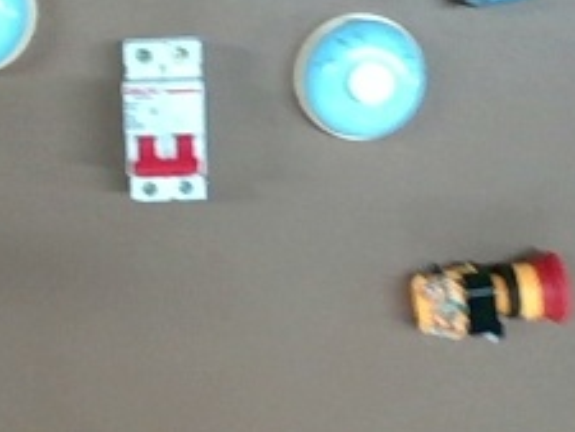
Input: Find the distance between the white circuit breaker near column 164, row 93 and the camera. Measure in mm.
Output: 452
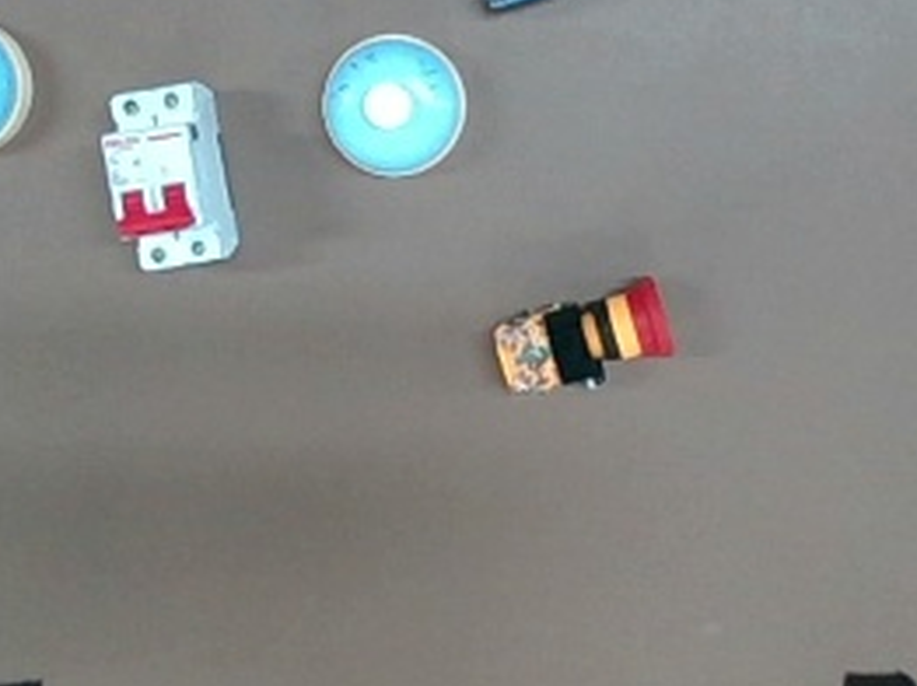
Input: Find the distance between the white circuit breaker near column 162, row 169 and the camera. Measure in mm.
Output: 559
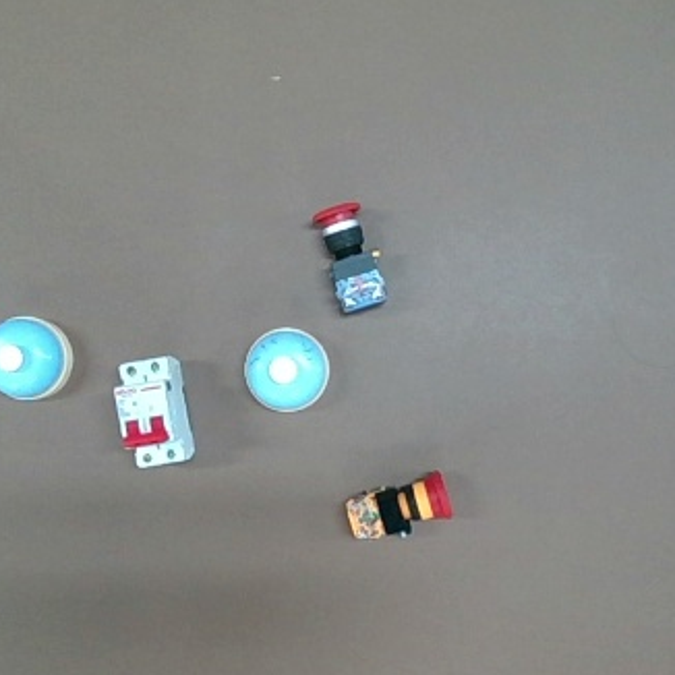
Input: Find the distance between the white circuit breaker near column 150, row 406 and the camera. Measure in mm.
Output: 560
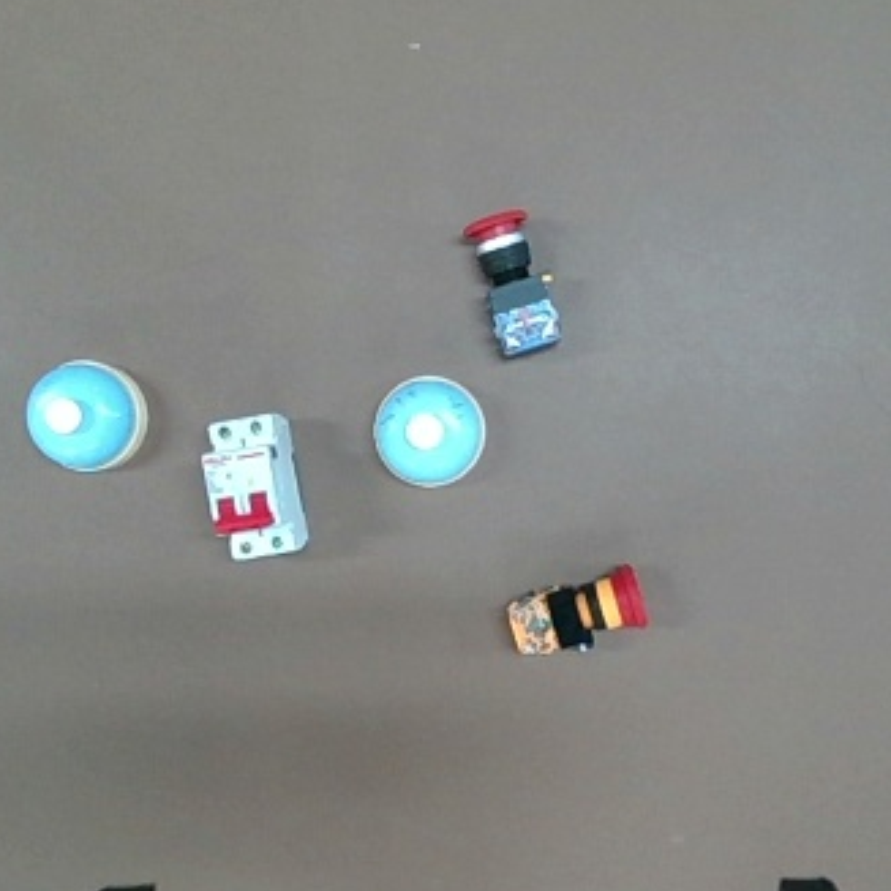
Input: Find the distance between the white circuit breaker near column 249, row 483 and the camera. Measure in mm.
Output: 559
